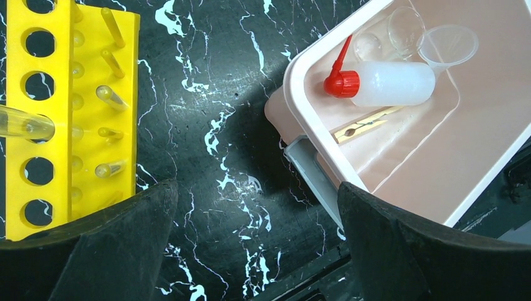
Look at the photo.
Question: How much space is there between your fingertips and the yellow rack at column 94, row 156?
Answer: Roughly 21.3 centimeters.

